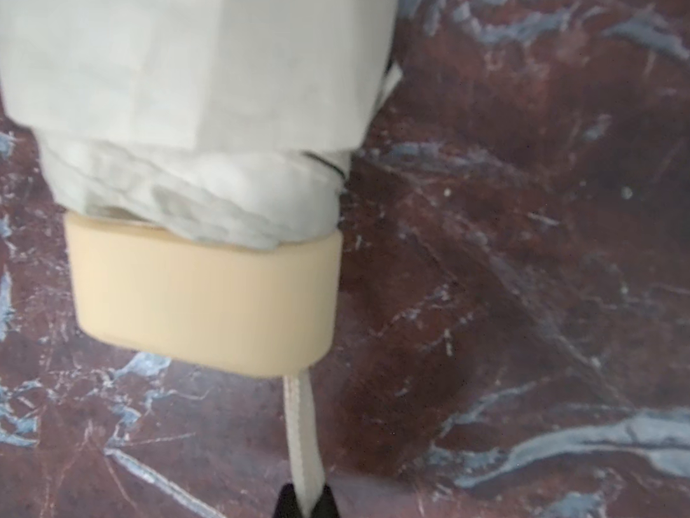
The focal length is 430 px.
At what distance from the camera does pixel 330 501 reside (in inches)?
3.38

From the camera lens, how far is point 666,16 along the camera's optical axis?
84mm

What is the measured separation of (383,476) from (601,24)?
105mm

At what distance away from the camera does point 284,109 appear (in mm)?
61

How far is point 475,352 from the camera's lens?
10.3 centimetres

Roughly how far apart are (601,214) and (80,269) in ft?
0.33

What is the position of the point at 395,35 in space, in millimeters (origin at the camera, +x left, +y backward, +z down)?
(-10, -88, -42)

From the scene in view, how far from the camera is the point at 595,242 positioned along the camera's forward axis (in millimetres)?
95

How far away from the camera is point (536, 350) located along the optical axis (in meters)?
0.10

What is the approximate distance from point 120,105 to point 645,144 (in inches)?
3.75

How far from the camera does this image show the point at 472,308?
3.96 inches

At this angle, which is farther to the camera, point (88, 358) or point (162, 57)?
point (88, 358)

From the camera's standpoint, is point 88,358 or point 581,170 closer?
point 581,170

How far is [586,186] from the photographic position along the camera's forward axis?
0.09 m

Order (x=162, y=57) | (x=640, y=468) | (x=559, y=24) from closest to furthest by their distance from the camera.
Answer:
(x=162, y=57) < (x=559, y=24) < (x=640, y=468)

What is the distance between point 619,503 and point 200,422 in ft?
0.35

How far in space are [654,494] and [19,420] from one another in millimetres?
171

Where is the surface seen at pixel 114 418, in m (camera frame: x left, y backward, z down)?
(0.066, -0.116, 0.043)

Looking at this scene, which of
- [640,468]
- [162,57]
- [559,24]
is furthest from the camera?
[640,468]

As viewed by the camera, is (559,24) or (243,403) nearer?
(559,24)

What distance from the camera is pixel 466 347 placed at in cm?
10.3

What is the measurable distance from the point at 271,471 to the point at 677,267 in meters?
0.10

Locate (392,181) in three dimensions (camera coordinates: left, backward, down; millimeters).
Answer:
(-10, -95, -16)
